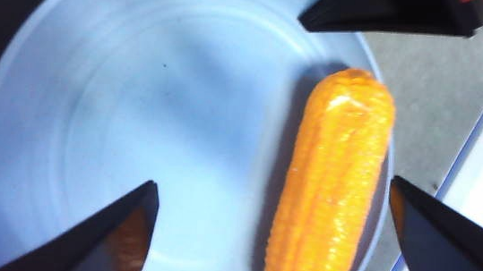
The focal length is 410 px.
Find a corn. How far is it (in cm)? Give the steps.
Location: (333, 182)
Edge pixels: (285, 179), (371, 203)
Span in the image = sqrt((371 - 285)^2 + (203 - 179)^2) = 89 px
True span ≈ 4.9 cm
Depth = focal length * true span / span in the image = 410 * 4.9 / 89 = 22.6 cm
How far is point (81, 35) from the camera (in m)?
0.200
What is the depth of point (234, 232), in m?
0.235
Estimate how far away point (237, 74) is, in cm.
24.1
